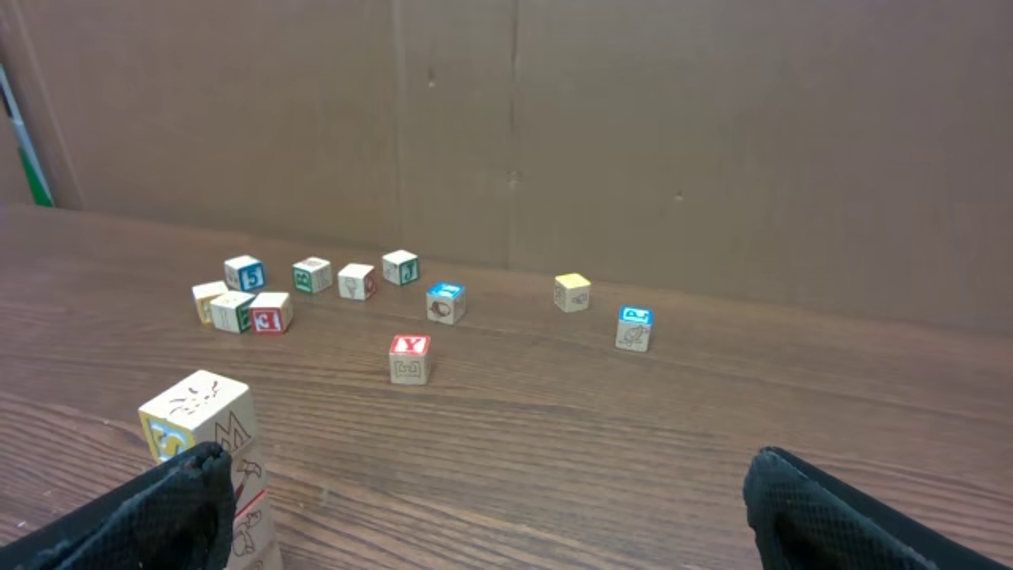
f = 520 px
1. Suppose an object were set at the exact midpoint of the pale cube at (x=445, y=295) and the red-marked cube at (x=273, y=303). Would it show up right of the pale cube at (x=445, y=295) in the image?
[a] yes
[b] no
b
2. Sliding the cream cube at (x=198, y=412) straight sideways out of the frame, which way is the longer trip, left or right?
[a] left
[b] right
b
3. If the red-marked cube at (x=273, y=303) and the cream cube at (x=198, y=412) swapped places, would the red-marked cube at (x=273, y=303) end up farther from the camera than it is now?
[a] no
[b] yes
a
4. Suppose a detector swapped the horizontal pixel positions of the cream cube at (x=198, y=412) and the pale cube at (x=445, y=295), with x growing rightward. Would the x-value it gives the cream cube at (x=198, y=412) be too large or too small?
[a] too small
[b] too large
b
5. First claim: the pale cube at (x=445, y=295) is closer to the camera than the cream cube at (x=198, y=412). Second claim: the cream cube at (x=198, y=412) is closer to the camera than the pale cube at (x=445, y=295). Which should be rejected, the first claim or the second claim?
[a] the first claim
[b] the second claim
a
